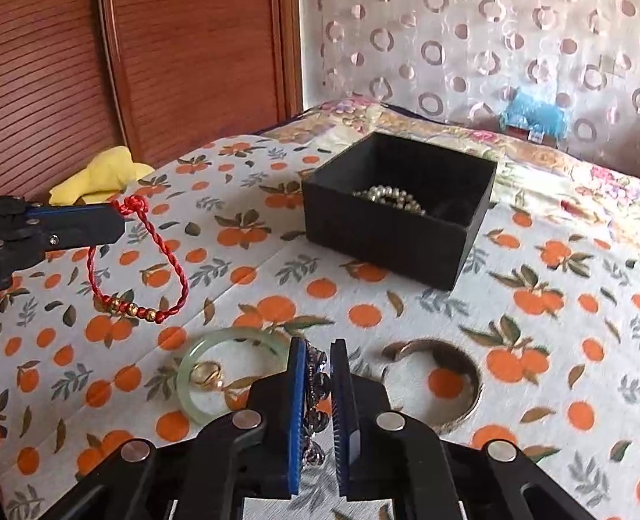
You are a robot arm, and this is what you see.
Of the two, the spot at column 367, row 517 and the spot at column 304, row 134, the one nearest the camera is the spot at column 367, row 517.
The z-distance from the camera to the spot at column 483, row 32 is 152.0 cm.
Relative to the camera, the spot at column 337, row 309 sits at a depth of 24.0 cm.
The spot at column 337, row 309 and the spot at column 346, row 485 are 17.5 cm apart.
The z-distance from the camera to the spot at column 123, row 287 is 26.5 cm.
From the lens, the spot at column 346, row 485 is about 6.6 cm away.
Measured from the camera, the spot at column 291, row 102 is 141.5 cm away.
